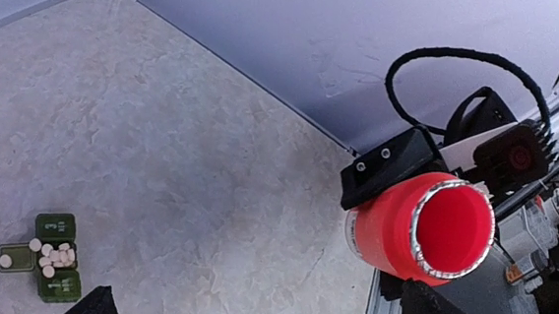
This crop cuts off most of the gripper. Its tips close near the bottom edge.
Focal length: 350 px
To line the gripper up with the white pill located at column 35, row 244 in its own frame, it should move 0.207 m left and 0.126 m down.
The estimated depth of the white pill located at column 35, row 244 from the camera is 0.272 m.
